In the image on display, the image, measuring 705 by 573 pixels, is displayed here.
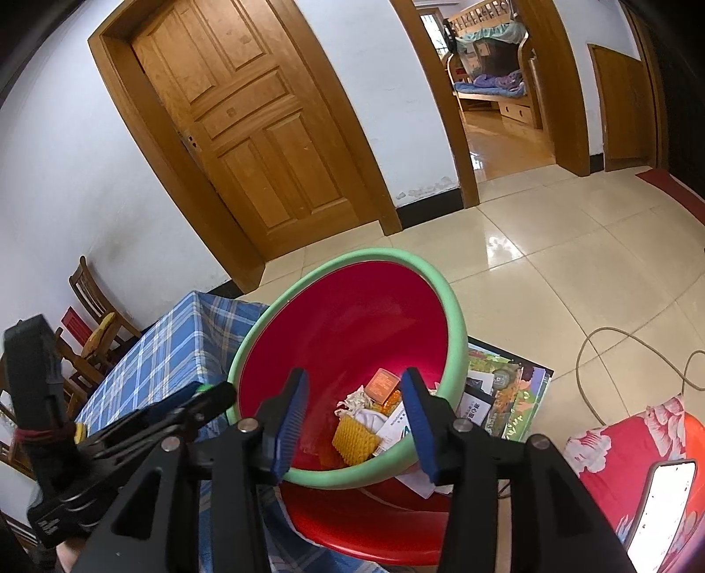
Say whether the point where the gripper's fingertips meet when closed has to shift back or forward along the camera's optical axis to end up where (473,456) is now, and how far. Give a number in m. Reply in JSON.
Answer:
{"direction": "back", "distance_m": 0.068}

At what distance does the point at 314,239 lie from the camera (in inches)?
62.64

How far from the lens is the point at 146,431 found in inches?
4.00

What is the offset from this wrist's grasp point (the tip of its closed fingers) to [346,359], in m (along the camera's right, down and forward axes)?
(-0.012, 0.045, 0.284)

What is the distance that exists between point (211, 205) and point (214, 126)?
457 mm

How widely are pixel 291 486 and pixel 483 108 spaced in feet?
14.802

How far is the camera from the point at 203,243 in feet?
4.269

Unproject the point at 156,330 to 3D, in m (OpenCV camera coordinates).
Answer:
(-0.371, 0.045, 0.410)

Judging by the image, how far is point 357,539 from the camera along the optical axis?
154 millimetres

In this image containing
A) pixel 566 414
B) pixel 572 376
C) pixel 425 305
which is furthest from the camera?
pixel 572 376

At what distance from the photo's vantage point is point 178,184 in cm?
104.1

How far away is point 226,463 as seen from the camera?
0.201ft

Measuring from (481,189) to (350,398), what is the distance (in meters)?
1.438

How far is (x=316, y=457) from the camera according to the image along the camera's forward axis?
0.316m

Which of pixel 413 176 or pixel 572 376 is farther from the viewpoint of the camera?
pixel 413 176

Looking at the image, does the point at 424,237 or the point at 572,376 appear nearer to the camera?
the point at 572,376

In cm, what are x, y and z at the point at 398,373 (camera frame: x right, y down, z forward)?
(7.4, 11.0, 42.7)

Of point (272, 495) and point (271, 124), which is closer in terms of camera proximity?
point (272, 495)

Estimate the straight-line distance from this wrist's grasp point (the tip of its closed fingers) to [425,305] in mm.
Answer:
177

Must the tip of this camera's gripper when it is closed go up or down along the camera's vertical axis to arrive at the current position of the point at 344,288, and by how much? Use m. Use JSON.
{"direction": "up", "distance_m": 0.059}

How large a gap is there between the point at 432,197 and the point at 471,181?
226 millimetres

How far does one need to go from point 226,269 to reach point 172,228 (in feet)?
1.334

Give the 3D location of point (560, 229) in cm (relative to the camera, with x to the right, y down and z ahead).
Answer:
(91.0, -33.8, 89.4)

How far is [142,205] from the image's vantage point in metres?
1.074

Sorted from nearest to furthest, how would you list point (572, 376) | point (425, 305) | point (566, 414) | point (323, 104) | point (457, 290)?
point (425, 305)
point (566, 414)
point (572, 376)
point (457, 290)
point (323, 104)

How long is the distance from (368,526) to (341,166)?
1.448 m

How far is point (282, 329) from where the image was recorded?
334 millimetres
